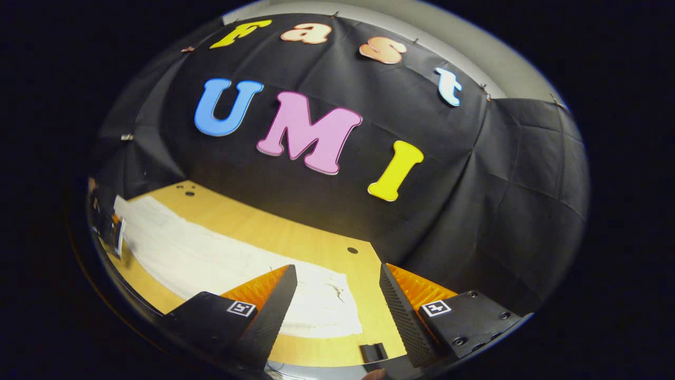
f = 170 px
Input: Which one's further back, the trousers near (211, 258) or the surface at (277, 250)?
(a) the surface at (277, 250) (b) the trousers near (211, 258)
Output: a
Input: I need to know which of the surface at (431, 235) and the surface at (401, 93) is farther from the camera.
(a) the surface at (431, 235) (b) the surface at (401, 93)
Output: a
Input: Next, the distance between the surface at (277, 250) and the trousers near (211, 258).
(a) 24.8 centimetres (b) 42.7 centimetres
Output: a
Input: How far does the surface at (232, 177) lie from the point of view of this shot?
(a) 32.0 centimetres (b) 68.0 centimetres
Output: b
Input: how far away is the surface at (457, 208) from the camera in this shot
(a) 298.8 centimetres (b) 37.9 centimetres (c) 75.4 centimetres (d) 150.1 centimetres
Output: c
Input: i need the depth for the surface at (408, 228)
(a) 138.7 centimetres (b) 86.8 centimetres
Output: b
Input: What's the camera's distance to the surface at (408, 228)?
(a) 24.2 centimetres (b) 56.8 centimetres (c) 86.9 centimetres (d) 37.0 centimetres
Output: c
